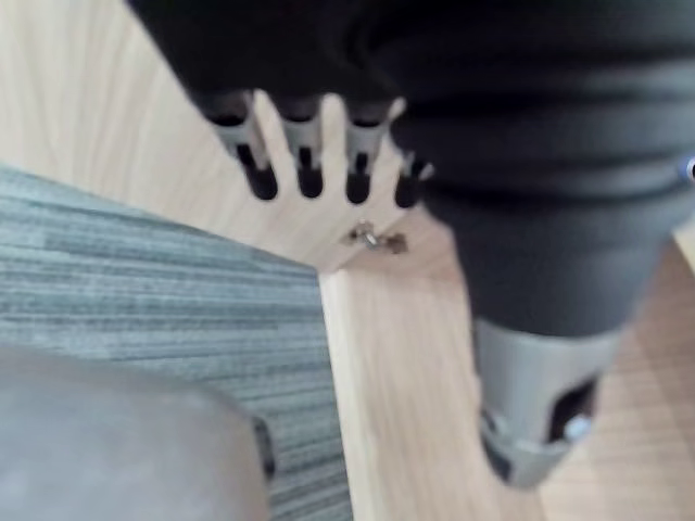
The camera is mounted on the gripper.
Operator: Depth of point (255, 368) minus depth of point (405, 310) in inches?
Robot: -4.9
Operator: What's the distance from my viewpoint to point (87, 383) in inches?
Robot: 3.0
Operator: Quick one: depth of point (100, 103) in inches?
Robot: 10.8
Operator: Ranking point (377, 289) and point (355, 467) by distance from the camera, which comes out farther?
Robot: point (377, 289)
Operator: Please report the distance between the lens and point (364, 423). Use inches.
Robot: 17.9
